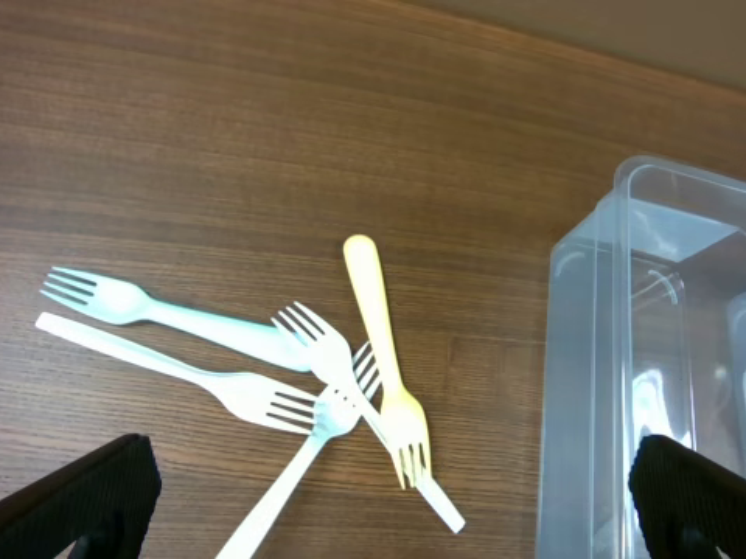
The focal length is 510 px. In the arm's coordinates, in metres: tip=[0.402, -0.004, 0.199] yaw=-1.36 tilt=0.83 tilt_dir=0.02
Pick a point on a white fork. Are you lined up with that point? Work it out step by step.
White fork: at (261, 401)
Going straight down, the gripper lands at: (320, 464)
Error right in the picture: about -0.036 m
Error up in the picture: about 0.034 m
Picture right, in the arm's axes = (cos(yaw), sin(yaw)) = (cos(-1.36), sin(-1.36)) = (0.209, -0.978)
Picture up, in the arm's axes = (-sin(yaw), cos(yaw)) = (0.978, 0.209)
Move = error right * picture right + error up * picture up = -0.036 * (0.209, -0.978) + 0.034 * (0.978, 0.209) = (0.026, 0.042) m
Target = tip + move = (0.402, -0.004) + (0.026, 0.042) = (0.428, 0.038) m
Distance to move = sqrt(0.026^2 + 0.042^2) = 0.049 m
Lined up (within 0.02 m)? 0.049 >= 0.02, so no
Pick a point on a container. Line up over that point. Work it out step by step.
Container: at (679, 315)
Going straight down, the gripper lands at: (320, 464)
Error right in the picture: about 0.260 m
Error up in the picture: about 0.108 m
Picture right, in the arm's axes = (cos(yaw), sin(yaw)) = (cos(-1.36), sin(-1.36)) = (0.209, -0.978)
Picture up, in the arm's axes = (-sin(yaw), cos(yaw)) = (0.978, 0.209)
Move = error right * picture right + error up * picture up = 0.260 * (0.209, -0.978) + 0.108 * (0.978, 0.209) = (0.160, -0.232) m
Target = tip + move = (0.402, -0.004) + (0.160, -0.232) = (0.562, -0.236) m
Distance to move = sqrt(0.160^2 + (-0.232)^2) = 0.282 m
Lined up already (within 0.02 m)? 0.282 >= 0.02, so no
